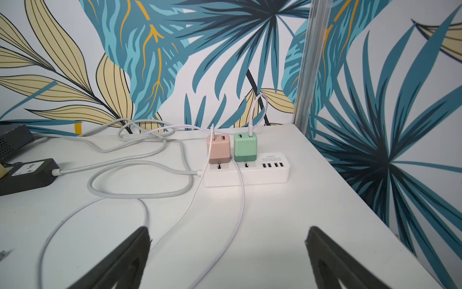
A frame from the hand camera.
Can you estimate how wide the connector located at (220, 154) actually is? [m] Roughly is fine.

It measures about 0.03 metres.

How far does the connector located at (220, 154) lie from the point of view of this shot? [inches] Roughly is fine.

I'd estimate 12 inches.

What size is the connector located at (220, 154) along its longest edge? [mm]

close to 51 millimetres

